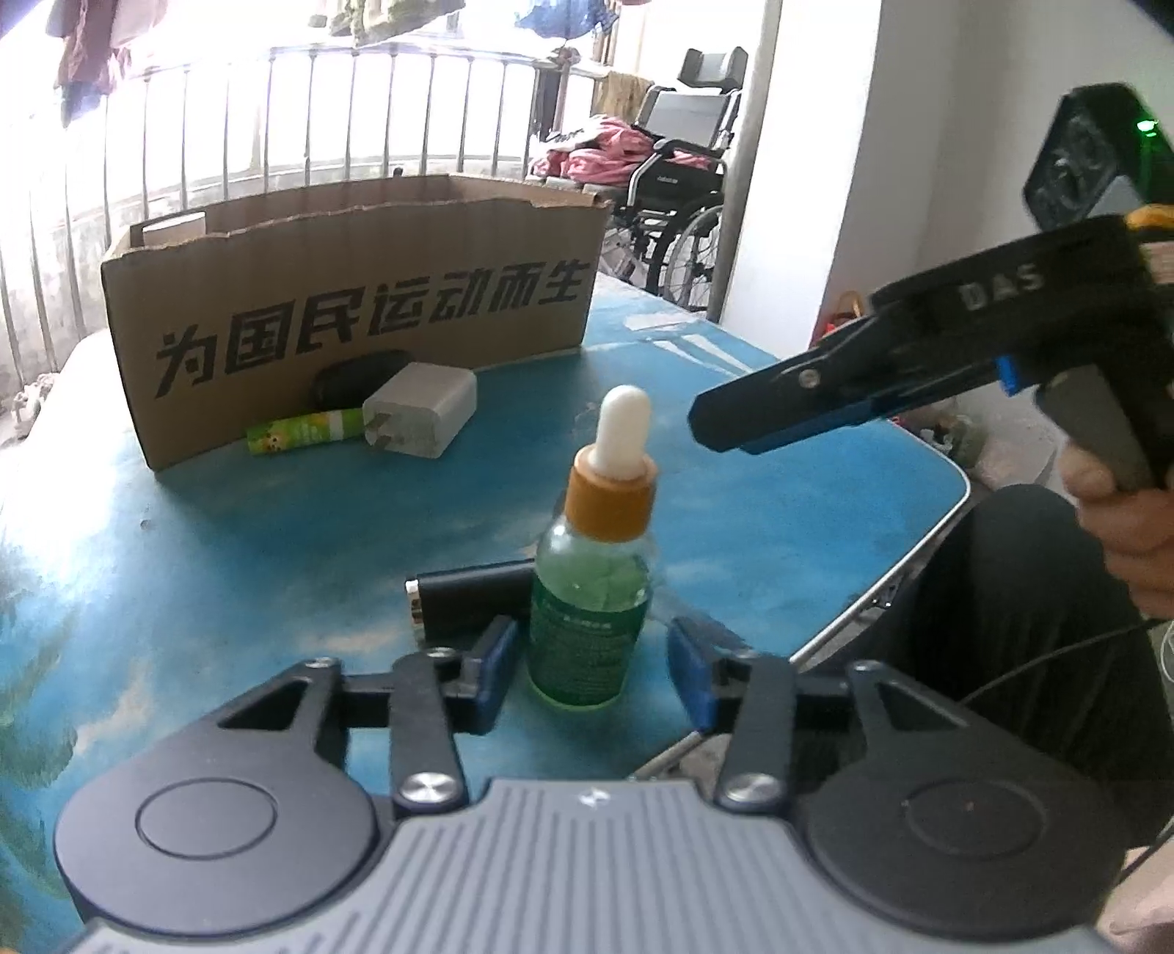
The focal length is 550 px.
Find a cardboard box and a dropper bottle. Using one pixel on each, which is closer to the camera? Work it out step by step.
Cardboard box: pixel (230, 310), depth ≈ 21.0 cm
Dropper bottle: pixel (593, 561), depth ≈ 13.1 cm
Depths: 13.1 < 21.0
Answer: dropper bottle
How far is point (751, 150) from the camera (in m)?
1.241
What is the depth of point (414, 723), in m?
0.078
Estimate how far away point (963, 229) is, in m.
1.200
